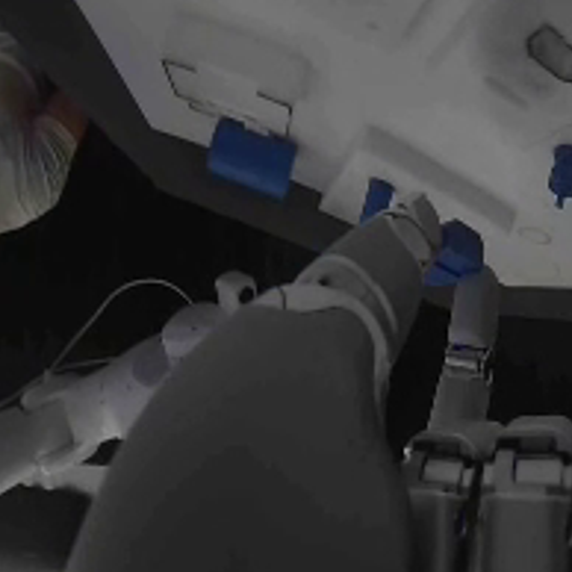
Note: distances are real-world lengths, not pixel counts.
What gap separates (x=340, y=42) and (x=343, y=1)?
1.42 inches

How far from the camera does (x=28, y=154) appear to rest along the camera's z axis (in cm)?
74.3

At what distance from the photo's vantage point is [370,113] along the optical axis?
20.6 cm

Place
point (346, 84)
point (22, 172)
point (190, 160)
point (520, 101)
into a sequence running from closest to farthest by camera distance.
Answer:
point (520, 101) < point (346, 84) < point (190, 160) < point (22, 172)

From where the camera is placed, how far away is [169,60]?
0.18 m

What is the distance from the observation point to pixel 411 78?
16.2 cm

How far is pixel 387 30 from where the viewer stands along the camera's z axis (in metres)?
0.13

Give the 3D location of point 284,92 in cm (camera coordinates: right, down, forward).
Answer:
(-0.2, -7.3, 18.5)

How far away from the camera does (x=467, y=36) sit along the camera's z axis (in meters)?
0.11

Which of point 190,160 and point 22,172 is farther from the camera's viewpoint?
point 22,172

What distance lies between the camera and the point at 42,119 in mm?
767

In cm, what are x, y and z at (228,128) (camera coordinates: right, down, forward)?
(-4.0, -8.6, 26.9)

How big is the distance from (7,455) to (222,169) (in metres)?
0.44

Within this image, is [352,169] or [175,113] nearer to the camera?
[352,169]

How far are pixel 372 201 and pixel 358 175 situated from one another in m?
0.02

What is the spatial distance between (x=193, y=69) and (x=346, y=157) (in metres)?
0.12

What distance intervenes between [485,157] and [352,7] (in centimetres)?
10.3

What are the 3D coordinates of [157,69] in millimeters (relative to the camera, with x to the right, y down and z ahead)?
(-84, -112, 244)

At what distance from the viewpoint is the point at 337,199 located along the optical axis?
30.9 centimetres

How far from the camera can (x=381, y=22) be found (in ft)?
0.42

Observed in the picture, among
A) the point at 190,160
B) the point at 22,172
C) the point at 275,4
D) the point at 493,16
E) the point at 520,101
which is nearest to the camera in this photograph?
the point at 493,16

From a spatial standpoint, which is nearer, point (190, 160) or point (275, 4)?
point (275, 4)

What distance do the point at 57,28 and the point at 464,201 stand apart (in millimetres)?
267
